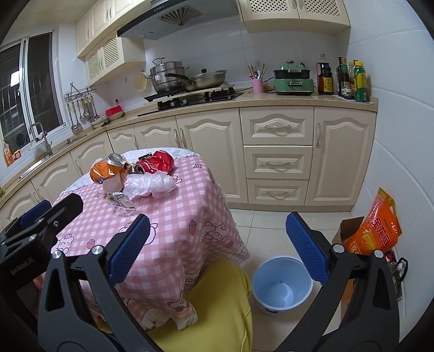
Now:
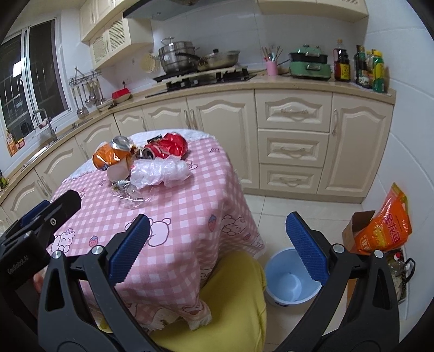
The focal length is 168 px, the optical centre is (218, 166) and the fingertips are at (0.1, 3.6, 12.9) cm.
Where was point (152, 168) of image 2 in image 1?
[142, 181]
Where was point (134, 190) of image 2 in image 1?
[127, 200]
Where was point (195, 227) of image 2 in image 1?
[177, 230]
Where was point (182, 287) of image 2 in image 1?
[167, 282]
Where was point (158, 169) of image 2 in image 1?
[147, 182]
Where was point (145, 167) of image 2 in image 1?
[136, 181]
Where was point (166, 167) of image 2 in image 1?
[154, 180]
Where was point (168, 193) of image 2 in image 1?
[156, 203]
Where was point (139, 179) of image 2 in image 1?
[130, 191]
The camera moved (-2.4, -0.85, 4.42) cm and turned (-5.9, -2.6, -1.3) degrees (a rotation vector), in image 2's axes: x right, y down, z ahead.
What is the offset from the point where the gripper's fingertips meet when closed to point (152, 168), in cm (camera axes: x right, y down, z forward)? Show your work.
Match in image 1: (142, 181)
Lens distortion: small
With the camera's turn undone = (142, 181) rotated by (5.9, 2.6, 1.3) degrees = (151, 162)
Shift in y = 162 - 168 = -6 px, too small to triangulate
Estimated depth ≈ 26.9 cm
Right of the camera ≈ -11.1 cm
Down from the camera ≈ 0.3 cm
Offset = (right, down, depth) - fingertips = (-11.1, 0.3, 26.9) - (0.1, 3.6, 12.9) = (-11.2, -3.3, 14.0) cm
Between the fingers? no
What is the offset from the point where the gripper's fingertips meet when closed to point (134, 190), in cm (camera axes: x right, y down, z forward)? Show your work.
Match in image 1: (127, 200)
Lens distortion: too large to triangulate
Estimated depth ≈ 25.6 cm
Right of the camera ≈ -14.1 cm
Down from the camera ≈ 4.1 cm
Offset = (right, down, depth) - fingertips = (-14.1, 4.1, 25.6) - (0.1, 3.6, 12.9) = (-14.2, 0.5, 12.7) cm
Between the fingers? no
